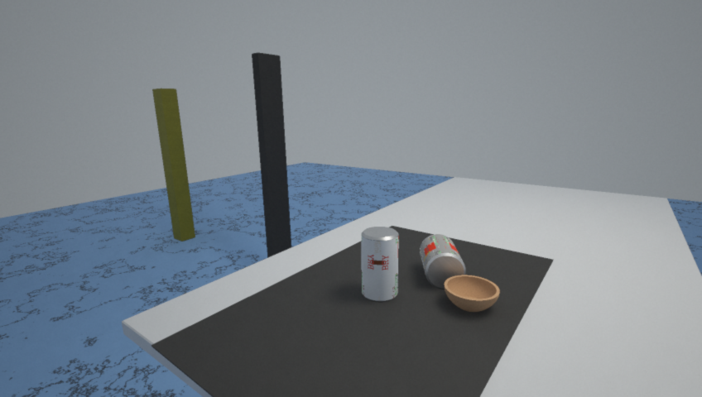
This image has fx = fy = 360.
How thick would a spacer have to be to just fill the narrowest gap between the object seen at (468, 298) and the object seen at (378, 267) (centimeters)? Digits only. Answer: 8.1
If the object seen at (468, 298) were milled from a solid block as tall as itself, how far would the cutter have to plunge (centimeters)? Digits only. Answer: 3.1
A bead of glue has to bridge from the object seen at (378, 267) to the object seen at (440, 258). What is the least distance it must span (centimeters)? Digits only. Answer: 5.5
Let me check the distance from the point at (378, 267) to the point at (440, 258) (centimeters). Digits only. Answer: 12.5
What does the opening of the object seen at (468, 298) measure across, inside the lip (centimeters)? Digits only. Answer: 8.0
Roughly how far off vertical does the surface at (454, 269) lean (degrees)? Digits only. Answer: 0
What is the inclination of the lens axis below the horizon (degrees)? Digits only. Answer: 14
